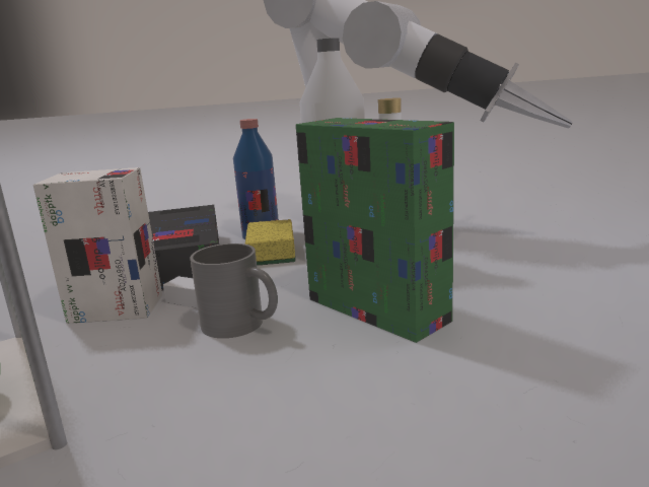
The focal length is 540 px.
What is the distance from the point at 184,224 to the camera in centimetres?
83.5

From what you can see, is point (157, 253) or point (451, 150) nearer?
point (451, 150)

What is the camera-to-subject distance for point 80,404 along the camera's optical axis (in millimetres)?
493

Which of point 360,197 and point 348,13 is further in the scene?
point 348,13

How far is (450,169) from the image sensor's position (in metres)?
0.540

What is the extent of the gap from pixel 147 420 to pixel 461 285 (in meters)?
0.410

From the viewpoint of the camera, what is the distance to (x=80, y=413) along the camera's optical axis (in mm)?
479

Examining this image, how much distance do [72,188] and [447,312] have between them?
440 mm

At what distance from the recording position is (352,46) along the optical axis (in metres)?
0.771

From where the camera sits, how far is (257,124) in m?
0.893

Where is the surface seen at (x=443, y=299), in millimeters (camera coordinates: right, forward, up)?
(127, 576, -60)

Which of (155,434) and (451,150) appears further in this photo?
(451,150)

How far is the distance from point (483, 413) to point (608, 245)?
0.476 m

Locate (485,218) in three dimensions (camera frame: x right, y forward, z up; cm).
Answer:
(28.7, 96.4, 4.4)

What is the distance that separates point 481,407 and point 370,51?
51.7cm

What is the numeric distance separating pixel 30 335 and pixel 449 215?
0.391 m

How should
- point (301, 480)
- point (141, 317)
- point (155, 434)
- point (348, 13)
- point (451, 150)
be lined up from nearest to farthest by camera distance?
point (301, 480) → point (155, 434) → point (451, 150) → point (141, 317) → point (348, 13)

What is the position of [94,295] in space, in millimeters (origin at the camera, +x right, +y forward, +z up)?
(-276, 649, -63)

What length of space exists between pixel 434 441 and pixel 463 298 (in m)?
0.268

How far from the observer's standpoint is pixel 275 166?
161.6 centimetres

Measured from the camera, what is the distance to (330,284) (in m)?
0.639

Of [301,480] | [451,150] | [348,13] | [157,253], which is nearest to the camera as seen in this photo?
[301,480]

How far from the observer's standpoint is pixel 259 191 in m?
0.901
